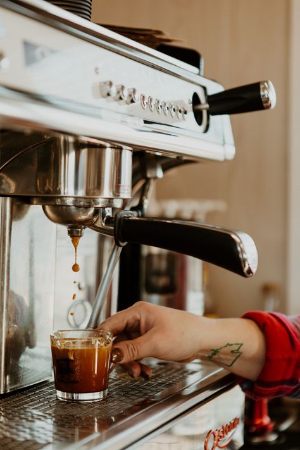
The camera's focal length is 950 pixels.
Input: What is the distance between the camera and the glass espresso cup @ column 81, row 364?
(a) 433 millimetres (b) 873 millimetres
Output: b
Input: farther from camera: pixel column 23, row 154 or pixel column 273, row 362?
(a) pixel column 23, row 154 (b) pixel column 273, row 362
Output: b
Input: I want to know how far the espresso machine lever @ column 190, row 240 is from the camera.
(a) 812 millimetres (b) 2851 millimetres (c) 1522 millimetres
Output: a
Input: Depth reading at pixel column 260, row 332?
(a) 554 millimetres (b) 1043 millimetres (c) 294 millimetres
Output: b
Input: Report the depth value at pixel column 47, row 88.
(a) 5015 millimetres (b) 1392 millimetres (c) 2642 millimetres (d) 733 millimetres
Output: d
